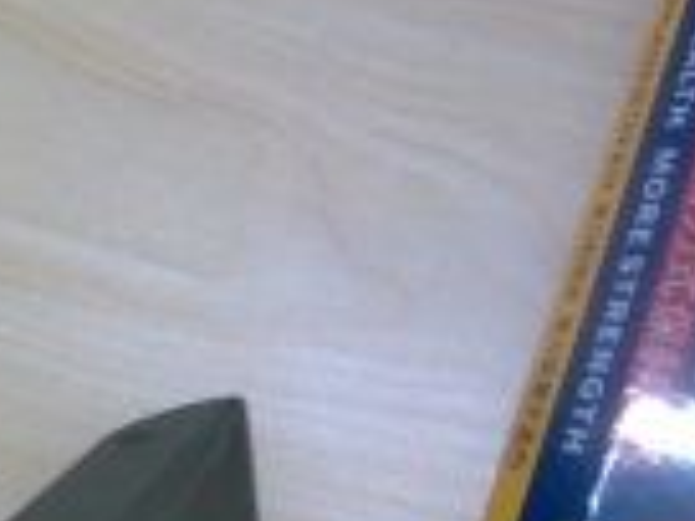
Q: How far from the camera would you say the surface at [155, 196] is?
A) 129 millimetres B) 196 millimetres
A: B
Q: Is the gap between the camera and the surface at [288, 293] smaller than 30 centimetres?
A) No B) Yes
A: B
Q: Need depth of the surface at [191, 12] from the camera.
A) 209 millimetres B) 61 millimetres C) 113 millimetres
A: A
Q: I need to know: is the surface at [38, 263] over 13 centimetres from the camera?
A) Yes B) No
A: A
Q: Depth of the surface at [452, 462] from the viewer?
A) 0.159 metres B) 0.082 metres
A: A
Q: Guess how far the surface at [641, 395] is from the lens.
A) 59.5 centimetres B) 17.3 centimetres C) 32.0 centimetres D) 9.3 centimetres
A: D
